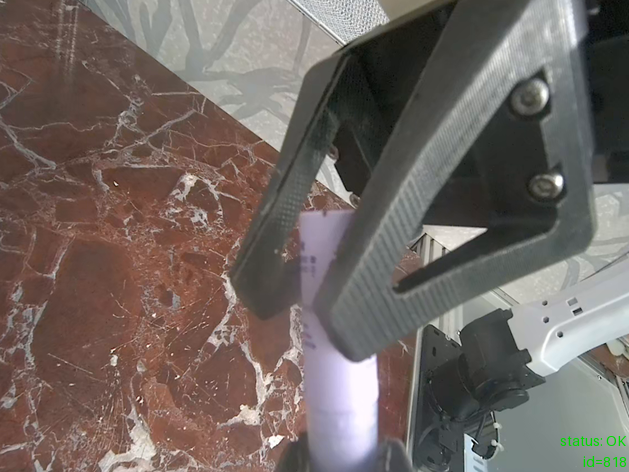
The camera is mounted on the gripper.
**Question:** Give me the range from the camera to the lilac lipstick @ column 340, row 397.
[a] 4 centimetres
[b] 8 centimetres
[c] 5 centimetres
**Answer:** b

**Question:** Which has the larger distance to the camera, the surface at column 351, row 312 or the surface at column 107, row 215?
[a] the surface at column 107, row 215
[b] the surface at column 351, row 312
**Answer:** a

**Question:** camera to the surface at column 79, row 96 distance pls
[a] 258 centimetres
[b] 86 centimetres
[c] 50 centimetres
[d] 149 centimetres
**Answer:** c

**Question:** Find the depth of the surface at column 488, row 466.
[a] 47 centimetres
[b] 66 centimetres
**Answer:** a

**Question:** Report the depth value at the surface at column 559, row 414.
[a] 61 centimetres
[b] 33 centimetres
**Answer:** a

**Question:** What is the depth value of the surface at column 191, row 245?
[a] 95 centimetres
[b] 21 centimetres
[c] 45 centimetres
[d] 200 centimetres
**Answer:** c

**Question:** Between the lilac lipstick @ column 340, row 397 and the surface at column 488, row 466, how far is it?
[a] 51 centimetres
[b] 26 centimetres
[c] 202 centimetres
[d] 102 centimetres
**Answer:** a

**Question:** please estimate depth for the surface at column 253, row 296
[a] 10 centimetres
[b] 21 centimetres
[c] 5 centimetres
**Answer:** a

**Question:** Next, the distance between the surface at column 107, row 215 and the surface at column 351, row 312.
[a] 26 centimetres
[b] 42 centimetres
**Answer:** b

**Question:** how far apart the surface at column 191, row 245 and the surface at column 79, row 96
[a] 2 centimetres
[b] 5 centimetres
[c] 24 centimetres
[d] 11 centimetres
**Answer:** c

